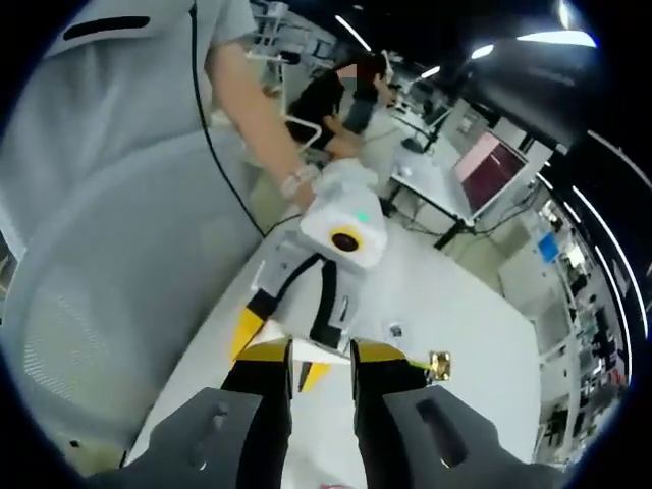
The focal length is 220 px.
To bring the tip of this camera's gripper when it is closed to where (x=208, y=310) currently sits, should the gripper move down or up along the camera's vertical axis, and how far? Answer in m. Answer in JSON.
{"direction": "down", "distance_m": 0.038}

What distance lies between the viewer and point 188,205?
22.3cm

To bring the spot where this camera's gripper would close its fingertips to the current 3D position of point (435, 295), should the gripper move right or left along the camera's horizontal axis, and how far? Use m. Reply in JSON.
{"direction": "right", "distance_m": 0.255}

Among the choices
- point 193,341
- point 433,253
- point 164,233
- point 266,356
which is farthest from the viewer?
point 433,253

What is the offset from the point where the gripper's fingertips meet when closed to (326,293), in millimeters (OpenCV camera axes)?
(-8, -9, 77)

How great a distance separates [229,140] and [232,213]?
0.11 meters

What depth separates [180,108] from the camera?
0.17 m

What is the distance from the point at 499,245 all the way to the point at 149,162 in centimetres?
385.8

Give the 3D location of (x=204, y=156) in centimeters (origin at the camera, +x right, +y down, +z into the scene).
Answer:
(-15.0, -11.3, 22.8)

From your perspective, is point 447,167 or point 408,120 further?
point 408,120

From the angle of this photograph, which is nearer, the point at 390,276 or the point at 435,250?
the point at 390,276

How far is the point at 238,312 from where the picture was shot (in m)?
0.28

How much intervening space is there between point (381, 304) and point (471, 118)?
190.29 inches

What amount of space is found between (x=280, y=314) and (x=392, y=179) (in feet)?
1.27

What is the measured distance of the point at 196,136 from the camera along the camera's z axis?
207mm

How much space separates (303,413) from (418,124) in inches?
63.15

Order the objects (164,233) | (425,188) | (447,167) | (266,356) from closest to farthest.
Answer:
(266,356) < (164,233) < (425,188) < (447,167)

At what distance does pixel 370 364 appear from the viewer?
0.275 feet

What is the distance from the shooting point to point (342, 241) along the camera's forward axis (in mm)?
169

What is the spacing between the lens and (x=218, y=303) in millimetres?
279

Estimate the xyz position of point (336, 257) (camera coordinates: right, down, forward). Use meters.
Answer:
(0.012, 0.010, 0.196)

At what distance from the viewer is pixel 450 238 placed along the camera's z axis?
69.2 centimetres

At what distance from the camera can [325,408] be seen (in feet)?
0.78

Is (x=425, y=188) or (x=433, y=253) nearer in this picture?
(x=425, y=188)

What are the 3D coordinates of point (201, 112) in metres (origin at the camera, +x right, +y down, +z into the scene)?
(-0.142, -0.155, 0.187)

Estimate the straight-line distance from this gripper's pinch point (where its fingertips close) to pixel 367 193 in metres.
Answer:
0.11

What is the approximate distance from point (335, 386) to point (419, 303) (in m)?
0.26
